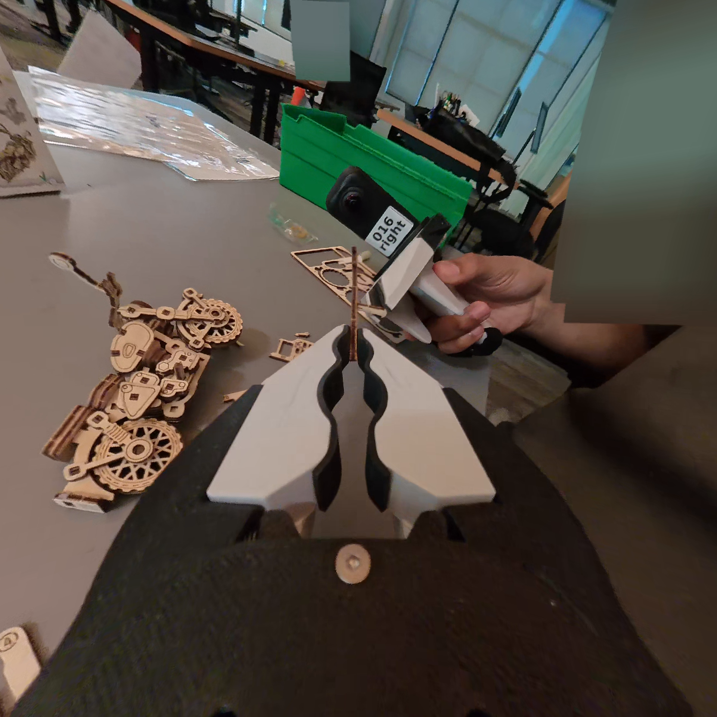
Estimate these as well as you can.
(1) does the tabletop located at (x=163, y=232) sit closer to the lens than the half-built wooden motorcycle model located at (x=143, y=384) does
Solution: Nope
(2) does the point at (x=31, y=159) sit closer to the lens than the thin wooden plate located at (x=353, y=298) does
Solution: Nope
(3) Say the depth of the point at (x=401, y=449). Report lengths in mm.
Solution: 75 mm
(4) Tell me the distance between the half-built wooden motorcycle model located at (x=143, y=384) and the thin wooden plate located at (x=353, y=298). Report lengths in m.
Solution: 0.112 m
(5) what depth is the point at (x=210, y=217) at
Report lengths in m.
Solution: 0.339 m
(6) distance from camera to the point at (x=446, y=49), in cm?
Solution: 496.2 cm
